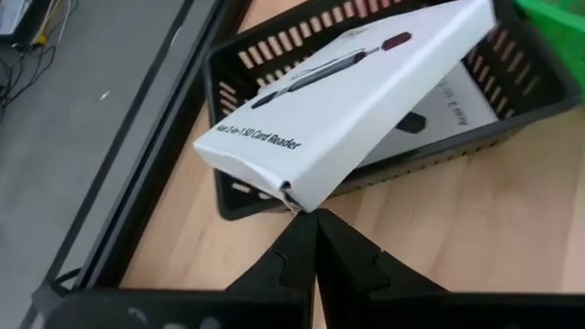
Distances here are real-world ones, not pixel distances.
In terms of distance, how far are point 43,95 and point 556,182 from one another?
2.52 metres

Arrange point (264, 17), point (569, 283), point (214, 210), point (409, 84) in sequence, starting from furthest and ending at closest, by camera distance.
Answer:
1. point (264, 17)
2. point (214, 210)
3. point (569, 283)
4. point (409, 84)

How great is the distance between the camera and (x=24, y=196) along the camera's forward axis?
5.692 feet

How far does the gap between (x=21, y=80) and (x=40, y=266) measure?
140.9 centimetres

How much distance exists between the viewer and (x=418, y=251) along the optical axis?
17.0 cm

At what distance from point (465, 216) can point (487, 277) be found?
0.097 ft

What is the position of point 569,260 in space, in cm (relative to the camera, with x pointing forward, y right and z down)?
(14.7, 12.2, 4.2)

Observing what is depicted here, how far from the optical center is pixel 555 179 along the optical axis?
16.0 centimetres

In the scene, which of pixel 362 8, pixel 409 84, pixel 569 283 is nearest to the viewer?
pixel 409 84

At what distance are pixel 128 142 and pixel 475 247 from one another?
1.64m

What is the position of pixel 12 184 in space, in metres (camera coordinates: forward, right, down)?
(1.809, -1.571, 0.115)

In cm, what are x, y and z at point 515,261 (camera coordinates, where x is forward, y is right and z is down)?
(15.4, 10.3, 4.5)

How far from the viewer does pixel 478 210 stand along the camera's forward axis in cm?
16.7

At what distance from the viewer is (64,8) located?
90.82 inches

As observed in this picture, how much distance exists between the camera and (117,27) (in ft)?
6.42

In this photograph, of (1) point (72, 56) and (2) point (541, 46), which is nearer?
(2) point (541, 46)

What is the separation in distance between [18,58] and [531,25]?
120.27 inches

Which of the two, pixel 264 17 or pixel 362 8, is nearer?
pixel 362 8

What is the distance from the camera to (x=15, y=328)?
4.625 feet

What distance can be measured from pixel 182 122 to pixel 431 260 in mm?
191

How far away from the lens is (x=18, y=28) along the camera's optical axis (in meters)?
2.11

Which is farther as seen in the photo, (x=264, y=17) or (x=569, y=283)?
(x=264, y=17)

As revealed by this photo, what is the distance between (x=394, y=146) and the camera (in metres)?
0.19
